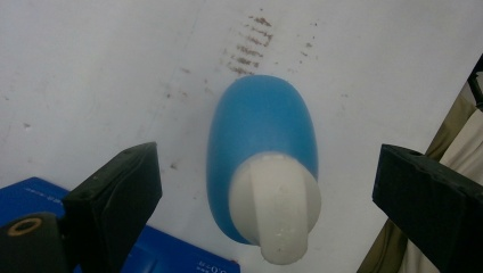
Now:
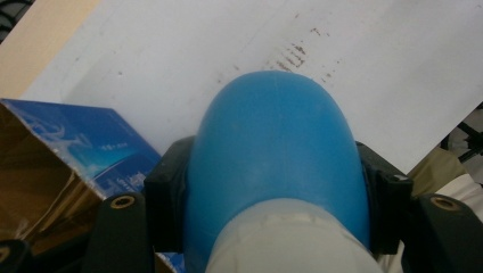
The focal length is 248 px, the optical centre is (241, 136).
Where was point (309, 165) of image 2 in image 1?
moved
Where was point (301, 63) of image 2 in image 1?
[269, 39]
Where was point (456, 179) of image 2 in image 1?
[468, 121]
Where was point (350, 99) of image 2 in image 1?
[343, 68]
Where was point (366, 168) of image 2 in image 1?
on the gripper
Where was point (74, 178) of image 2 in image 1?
out of view
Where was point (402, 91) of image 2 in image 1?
[403, 39]
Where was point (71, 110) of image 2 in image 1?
out of view
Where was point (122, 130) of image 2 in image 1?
[55, 206]
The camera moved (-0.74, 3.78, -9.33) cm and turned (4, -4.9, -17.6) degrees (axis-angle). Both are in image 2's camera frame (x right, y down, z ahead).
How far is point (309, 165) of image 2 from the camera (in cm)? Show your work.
Same point in image 1: it moved, so can't triangulate
Estimated depth ~ 7.4 cm
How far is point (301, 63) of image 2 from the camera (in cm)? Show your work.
Same point in image 1: (269, 39)
Lens distortion: small
With the camera's turn undone = (269, 39) rotated by (-4, 4.9, 17.6) degrees = (315, 73)
Disparity in x = 315 - 301 = 14 px
Pixels from centre = 315 - 241 = 74 px
Depth = (focal length * move right - pixels from centre * move ahead) / disparity = (248 * (-0.74) - 74 * (-9.33)) / 14 = (-183.52 - (-690.42)) / 14 = 506.9 / 14 = 36.2 cm
